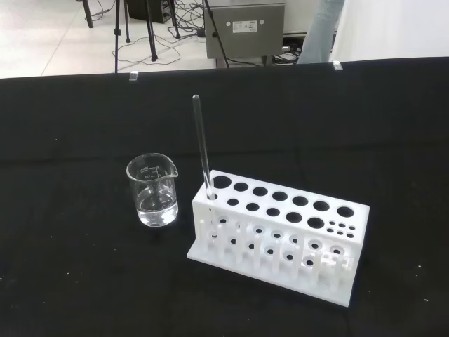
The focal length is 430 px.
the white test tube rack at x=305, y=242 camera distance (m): 0.56
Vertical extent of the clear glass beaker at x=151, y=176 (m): 0.10
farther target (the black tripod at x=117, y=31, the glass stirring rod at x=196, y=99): black tripod
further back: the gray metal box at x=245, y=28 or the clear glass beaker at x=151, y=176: gray metal box
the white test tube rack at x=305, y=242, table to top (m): 0.09
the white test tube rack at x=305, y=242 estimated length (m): 0.23
